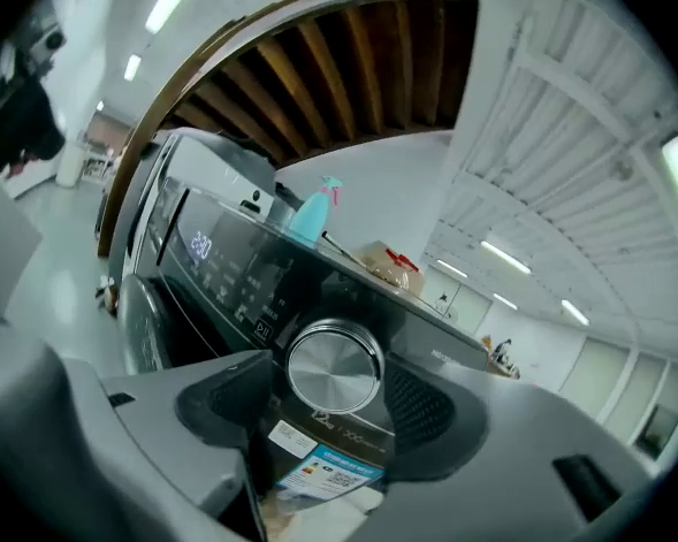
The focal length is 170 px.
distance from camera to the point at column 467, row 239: 378.1 centimetres
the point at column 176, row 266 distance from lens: 16.5 centimetres
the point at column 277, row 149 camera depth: 159.9 centimetres
